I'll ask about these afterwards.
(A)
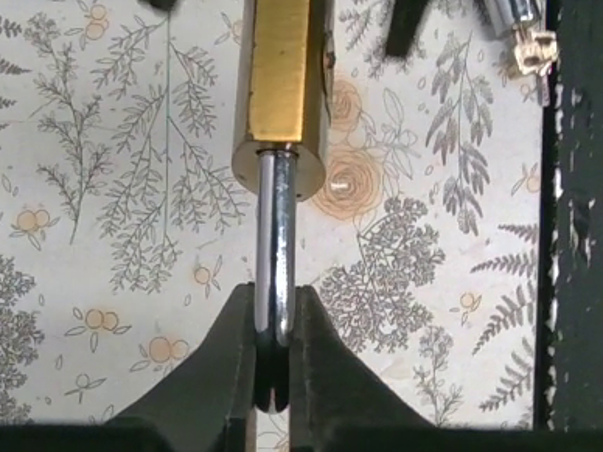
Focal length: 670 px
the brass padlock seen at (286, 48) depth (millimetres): 105
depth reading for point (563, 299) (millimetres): 361
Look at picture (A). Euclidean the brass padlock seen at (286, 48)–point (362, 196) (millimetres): 252
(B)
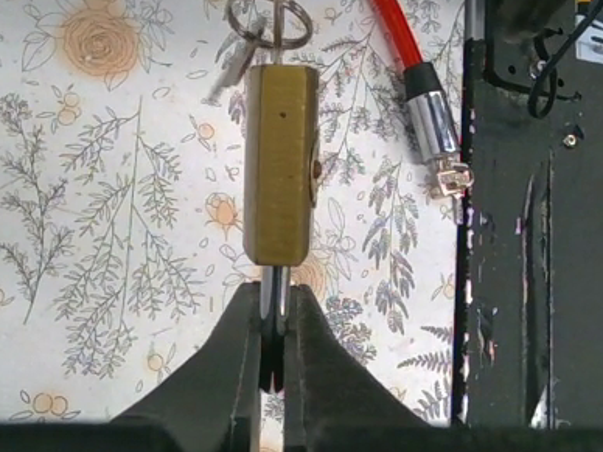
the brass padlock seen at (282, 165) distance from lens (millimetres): 105
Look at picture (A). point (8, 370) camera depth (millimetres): 332
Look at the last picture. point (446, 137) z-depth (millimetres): 416
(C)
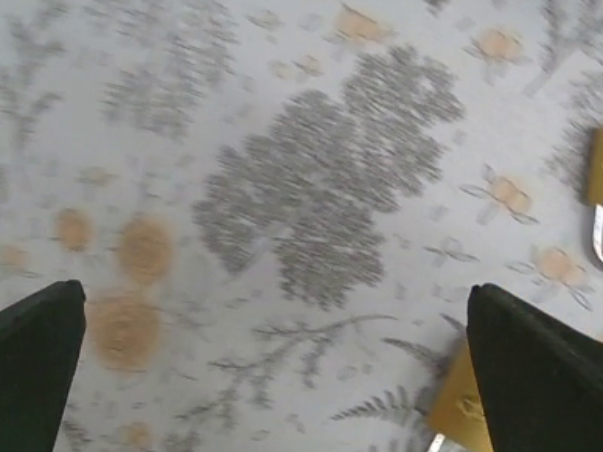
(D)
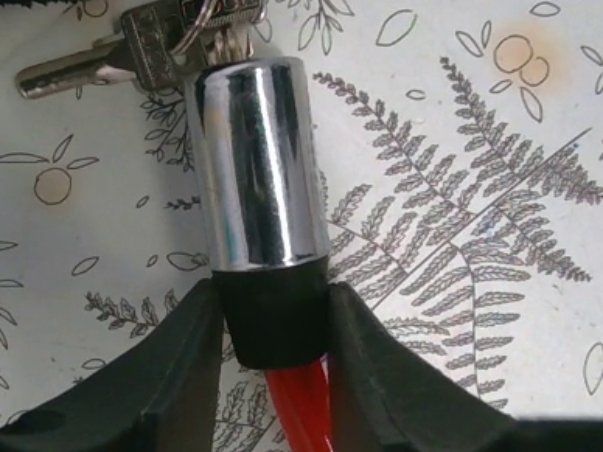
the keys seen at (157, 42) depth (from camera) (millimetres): 139
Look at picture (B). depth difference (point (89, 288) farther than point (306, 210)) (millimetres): 240
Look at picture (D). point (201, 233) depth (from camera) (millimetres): 149
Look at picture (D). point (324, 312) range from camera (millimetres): 137
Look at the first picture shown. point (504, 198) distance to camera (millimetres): 362
